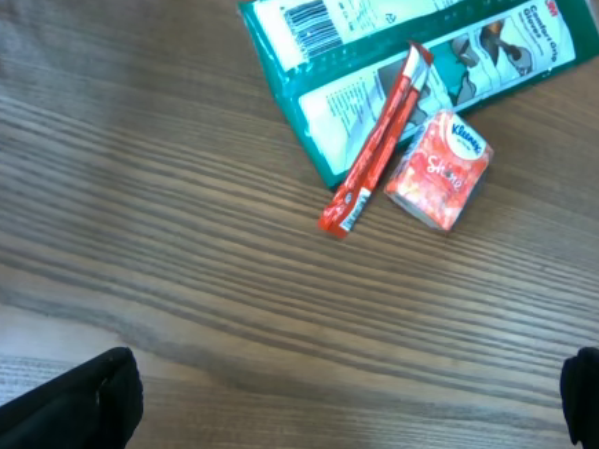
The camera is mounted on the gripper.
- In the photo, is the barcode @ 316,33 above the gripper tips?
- Yes.
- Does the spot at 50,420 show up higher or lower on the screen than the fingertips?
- The spot at 50,420 is lower in the picture.
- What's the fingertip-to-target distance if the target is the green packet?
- Approximately 34.7 cm.
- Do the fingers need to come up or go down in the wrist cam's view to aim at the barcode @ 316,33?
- Should be up.
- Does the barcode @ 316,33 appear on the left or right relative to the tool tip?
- Should be left.
